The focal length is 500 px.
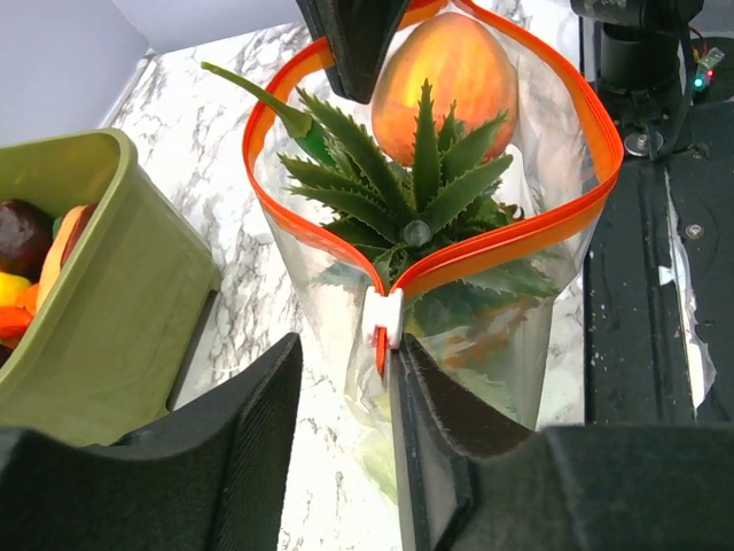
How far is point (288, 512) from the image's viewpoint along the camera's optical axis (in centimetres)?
37.2

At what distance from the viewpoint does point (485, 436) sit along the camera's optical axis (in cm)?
7.3

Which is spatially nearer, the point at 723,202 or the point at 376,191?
the point at 376,191

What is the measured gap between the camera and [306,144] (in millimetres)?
175

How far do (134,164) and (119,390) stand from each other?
18.2cm

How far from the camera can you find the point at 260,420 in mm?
96

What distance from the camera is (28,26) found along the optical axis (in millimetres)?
732

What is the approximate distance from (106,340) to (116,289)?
0.039 metres

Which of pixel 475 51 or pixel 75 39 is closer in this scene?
pixel 475 51

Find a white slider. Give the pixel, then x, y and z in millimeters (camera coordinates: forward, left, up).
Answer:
(382, 316), at (131, -4, -11)

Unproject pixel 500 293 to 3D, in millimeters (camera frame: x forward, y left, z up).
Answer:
(155, -42, -6)

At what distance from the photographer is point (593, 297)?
379mm

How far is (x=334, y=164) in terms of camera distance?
17.3 cm

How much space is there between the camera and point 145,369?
41.9cm

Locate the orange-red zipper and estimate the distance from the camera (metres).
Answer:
(521, 237), 0.140 metres

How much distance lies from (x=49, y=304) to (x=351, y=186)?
0.875 feet

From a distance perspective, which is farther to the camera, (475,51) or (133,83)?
(133,83)

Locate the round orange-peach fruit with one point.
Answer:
(446, 69)

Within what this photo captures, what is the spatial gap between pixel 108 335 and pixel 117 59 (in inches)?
27.47

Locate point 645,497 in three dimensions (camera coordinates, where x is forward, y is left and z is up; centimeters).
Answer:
(3.0, -1.7, -1.4)
